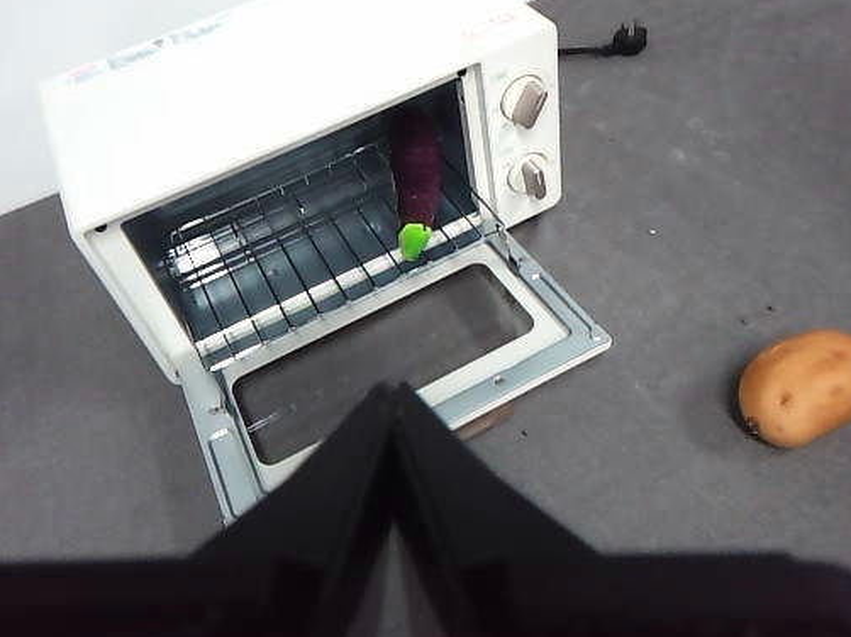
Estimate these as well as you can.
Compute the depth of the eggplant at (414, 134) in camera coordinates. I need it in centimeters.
61.6 centimeters
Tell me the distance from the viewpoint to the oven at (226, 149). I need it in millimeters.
511 millimeters
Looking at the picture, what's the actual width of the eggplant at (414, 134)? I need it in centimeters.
3.6 centimeters
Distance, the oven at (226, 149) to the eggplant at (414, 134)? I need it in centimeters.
16.8 centimeters
